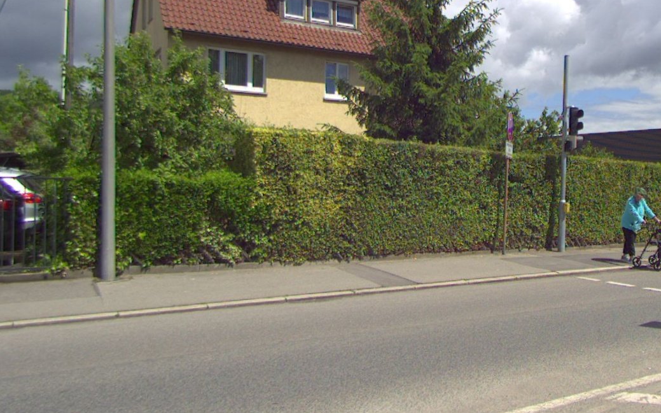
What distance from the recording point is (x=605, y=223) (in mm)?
14417

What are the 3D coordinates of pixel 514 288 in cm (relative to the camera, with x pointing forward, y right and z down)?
(874, 265, 114)

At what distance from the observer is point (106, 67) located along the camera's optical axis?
30.9 feet

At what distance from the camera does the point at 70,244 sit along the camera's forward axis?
9.53 metres

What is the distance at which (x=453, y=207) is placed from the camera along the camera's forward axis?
12323mm

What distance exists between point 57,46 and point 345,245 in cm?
556

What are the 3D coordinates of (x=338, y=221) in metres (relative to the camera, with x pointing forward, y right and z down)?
(11.26, 0.17, 0.24)

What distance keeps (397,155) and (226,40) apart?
1364cm

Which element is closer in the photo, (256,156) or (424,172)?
(256,156)

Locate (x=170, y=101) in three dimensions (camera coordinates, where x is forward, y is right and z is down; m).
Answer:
(10.26, -2.44, -1.58)

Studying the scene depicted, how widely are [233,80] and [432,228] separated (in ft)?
44.7

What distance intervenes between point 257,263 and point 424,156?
12.3ft

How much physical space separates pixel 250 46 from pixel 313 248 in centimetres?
1448

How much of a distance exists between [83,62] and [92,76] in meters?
0.53

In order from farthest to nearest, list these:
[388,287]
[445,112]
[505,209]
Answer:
[445,112]
[505,209]
[388,287]

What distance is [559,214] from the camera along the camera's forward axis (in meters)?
13.3

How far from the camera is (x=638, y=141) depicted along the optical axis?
30.1m

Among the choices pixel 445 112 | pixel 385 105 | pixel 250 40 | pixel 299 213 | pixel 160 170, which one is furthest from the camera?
pixel 250 40

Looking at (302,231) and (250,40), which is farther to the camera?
(250,40)

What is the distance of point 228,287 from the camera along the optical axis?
28.6 feet

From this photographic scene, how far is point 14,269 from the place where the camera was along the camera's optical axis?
367 inches

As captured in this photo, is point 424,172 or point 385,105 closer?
point 424,172

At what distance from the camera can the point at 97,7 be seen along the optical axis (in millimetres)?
9358
